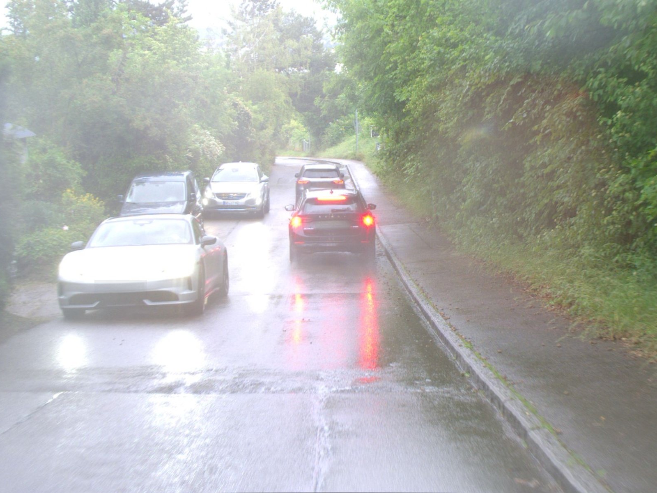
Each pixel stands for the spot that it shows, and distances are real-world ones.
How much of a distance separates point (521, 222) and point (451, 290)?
372 centimetres

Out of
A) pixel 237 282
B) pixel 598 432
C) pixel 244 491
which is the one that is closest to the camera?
pixel 244 491

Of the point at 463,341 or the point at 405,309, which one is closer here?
the point at 463,341

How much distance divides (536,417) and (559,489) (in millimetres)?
1900

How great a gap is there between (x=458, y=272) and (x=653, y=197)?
912cm

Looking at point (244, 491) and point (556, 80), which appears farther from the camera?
point (556, 80)

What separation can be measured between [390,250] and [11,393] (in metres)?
16.8

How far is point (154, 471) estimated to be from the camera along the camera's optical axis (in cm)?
869

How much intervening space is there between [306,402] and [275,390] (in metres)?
0.61

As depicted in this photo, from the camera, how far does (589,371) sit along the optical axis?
11.9 metres

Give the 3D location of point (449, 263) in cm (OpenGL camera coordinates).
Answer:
(227, -31, -2641)

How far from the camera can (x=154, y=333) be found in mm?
16967

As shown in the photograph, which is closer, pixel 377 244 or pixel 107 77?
pixel 377 244

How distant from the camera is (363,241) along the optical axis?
2729cm

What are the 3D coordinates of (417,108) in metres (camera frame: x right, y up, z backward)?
(1.92, 2.95, -30.27)

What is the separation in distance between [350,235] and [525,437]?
58.6ft

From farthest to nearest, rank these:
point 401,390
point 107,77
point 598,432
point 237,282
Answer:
point 107,77 > point 237,282 > point 401,390 > point 598,432

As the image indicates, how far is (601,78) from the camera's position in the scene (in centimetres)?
1639

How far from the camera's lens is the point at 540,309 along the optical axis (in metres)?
17.6

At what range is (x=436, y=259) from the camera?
27.0 m

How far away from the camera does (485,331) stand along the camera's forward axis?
51.4 ft

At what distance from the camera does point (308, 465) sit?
29.0ft

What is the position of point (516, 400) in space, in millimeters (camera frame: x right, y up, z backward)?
(1413, -1152, -10572)
